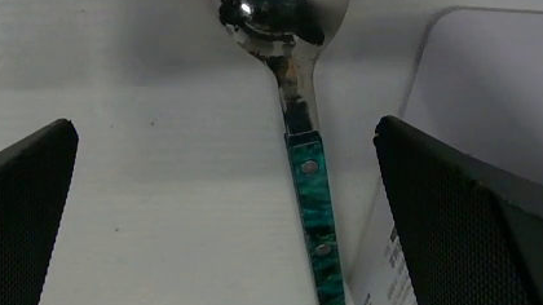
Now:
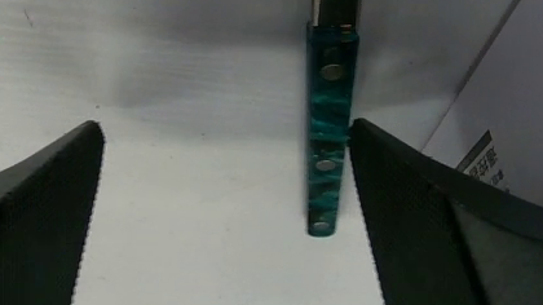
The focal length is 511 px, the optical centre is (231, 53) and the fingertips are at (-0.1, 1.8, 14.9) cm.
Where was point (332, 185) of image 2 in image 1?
[334, 268]
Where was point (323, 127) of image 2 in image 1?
[313, 214]
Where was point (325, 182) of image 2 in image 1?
[327, 267]
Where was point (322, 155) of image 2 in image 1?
[318, 240]
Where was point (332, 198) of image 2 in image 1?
[337, 282]
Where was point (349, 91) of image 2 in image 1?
[326, 180]
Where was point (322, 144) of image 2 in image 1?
[316, 229]
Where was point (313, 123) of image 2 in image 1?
[304, 212]
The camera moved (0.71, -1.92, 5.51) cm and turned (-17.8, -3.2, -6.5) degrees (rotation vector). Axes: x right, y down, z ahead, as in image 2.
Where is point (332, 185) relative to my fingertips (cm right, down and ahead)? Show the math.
In image 1: (334, 268)
Lens distortion: small
Corrected for the turn = (334, 268) rotated by (17.8, 3.2, 6.5) degrees = (340, 110)
Parallax in y = 110 - 185 = -75 px
Pixels from centre = 110 - 53 = 57 px
Depth = (focal length * move down - pixels from centre * move ahead) / parallax = (511 * (-1.92) - 57 * 5.51) / (-75) = (-981.12 - 314.07) / (-75) = -1295.19 / (-75) = 17.3 cm
Right of the camera = (x - centre x) * depth / focal length = (332 - 231) * 17.3 / 511 = 3.4 cm
Down from the camera = (y - centre y) * depth / focal length = (185 - 53) * 17.3 / 511 = 4.5 cm
Offset = (right, down, depth) - fingertips = (3.4, 4.5, 17.3) - (-0.1, 1.8, 14.9) = (3.5, 2.7, 2.4) cm
If I closed now, would that point be between the fingertips? no
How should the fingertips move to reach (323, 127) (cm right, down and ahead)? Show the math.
In image 1: (313, 214)
Lens distortion: small
Corrected for the turn = (313, 214) rotated by (17.8, 3.2, 6.5) degrees = (329, 61)
Parallax in y = 61 - 127 = -66 px
Pixels from centre = 61 - 53 = 8 px
Depth = (focal length * move down - pixels from centre * move ahead) / parallax = (511 * (-1.92) - 8 * 5.51) / (-66) = (-981.12 - 44.08) / (-66) = -1025.2 / (-66) = 15.5 cm
Right of the camera = (x - centre x) * depth / focal length = (323 - 231) * 15.5 / 511 = 2.8 cm
Down from the camera = (y - centre y) * depth / focal length = (127 - 53) * 15.5 / 511 = 2.2 cm
Offset = (right, down, depth) - fingertips = (2.8, 2.2, 15.5) - (-0.1, 1.8, 14.9) = (2.9, 0.4, 0.6) cm
If I closed now, would that point be between the fingertips? maybe
